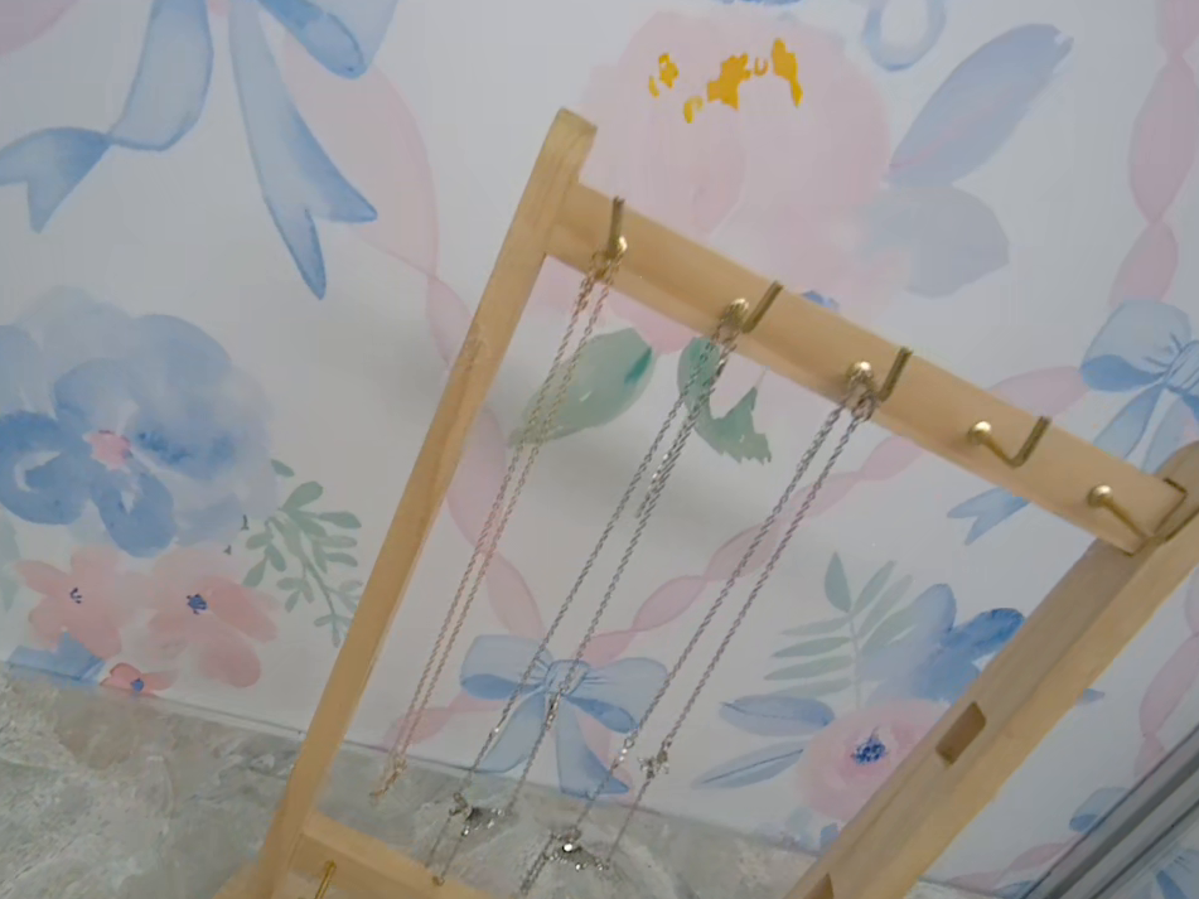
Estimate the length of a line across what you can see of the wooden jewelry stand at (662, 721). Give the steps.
Physical span: about 22.2 cm
Opposite edges: (370, 570), (934, 862)
Apparent span = sqrt((934 - 370)^2 + (862 - 570)^2) = 635 px
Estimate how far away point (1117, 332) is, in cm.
48.1
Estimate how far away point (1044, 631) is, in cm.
28.0
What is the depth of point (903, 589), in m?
0.562
